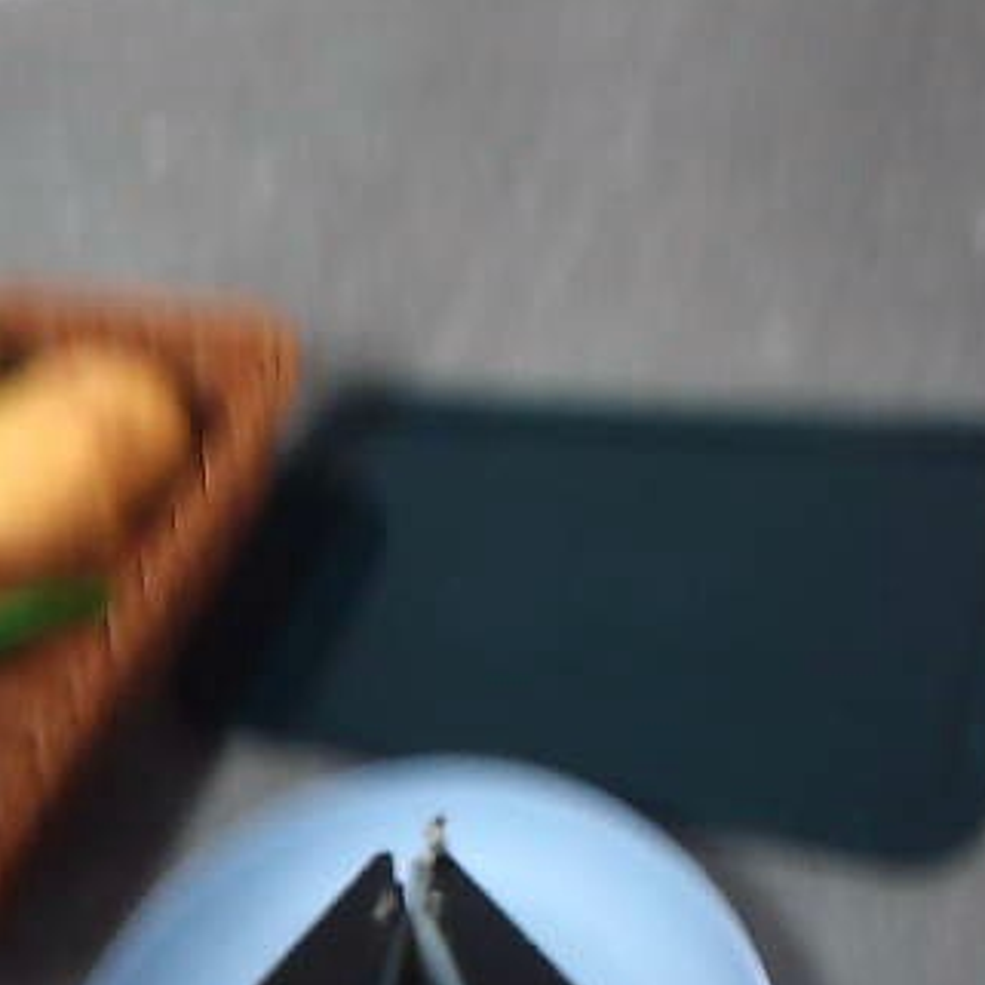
How far must the end effector travel sideways and vertically to aim directly at the plate near 633,937 (millimetres)? Answer in a sentence.
Answer:
Move 62 mm to the right and 147 mm down.
What is the depth gap between the gripper fingertips and the plate near 633,937, along the approach direction only (millimetres)? Tell me briefly.
Answer:
Around 209 mm forward.
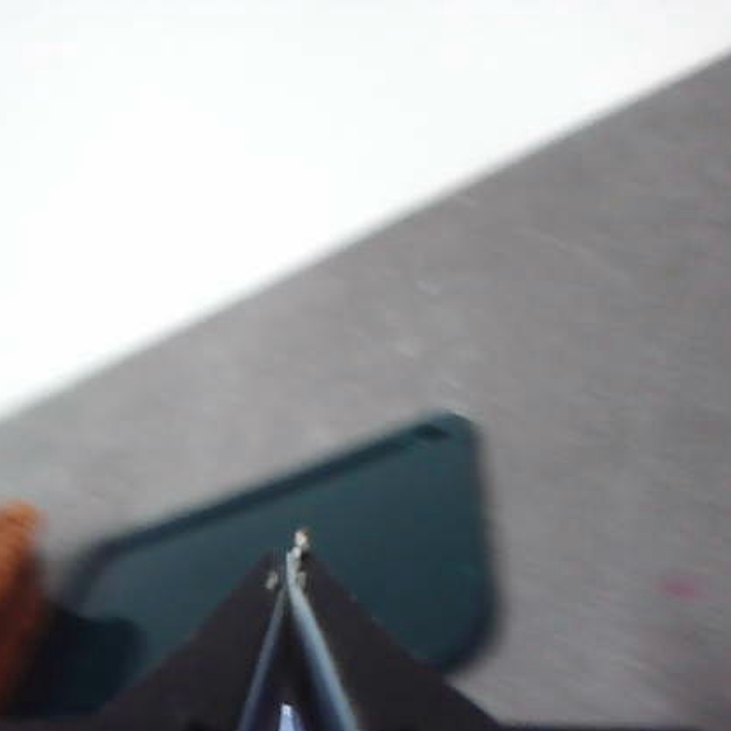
How far must the end effector travel sideways and vertically to aim directly at the basket near 14,638 (millimetres)? Answer in a sentence.
Answer:
Move 142 mm to the left and 186 mm down.
What is the depth gap between the gripper fingertips and the basket near 14,638, along the approach direction only (millimetres)? Tell me briefly.
Answer:
Around 231 mm forward.
